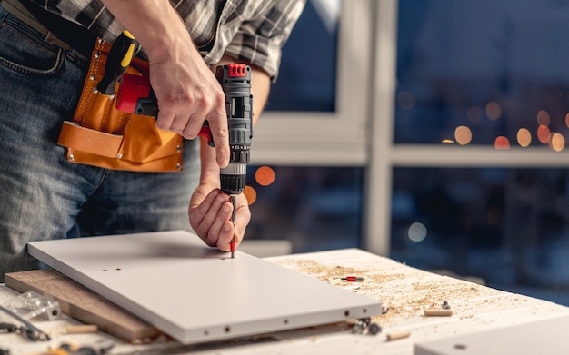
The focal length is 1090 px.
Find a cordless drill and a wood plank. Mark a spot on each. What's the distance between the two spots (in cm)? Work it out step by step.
Cordless drill: pixel (236, 120), depth ≈ 153.1 cm
Wood plank: pixel (82, 304), depth ≈ 135.1 cm
Difference across the image ≈ 29.9 cm
Depth difference = 153.1 - 135.1 = 18.0 cm
Distance = √(difference across the image² + depth difference²) = √(29.9² + 18.0²) = 34.9 cm
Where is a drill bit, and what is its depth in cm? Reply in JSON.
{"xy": [233, 221], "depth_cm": 158.4}
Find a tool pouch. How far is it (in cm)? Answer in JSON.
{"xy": [116, 129], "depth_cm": 168.4}
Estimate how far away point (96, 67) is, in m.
1.631
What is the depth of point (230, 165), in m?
1.539
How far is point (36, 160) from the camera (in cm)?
163.1
